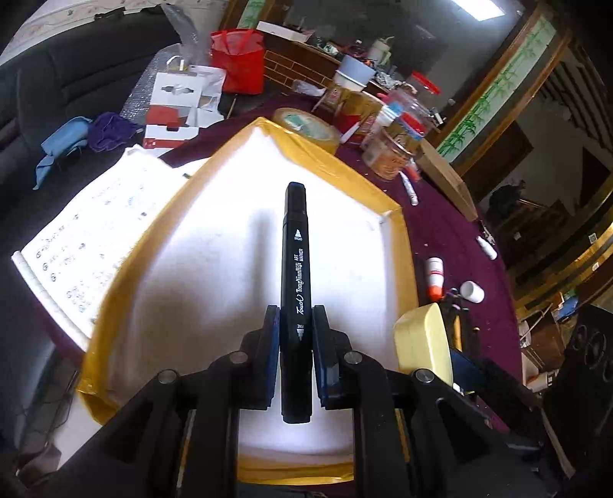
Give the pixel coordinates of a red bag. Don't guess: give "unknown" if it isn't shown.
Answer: 237,61
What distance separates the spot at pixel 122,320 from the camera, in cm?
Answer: ~11.1 cm.
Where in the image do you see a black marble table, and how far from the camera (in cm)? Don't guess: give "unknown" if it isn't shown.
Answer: unknown
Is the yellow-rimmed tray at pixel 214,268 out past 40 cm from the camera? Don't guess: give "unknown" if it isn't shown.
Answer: No.
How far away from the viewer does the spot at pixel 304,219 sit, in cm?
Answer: ~14.2 cm.
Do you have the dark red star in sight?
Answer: No.
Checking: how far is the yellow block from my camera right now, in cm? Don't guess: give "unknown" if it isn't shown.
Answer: ~8.9 cm.
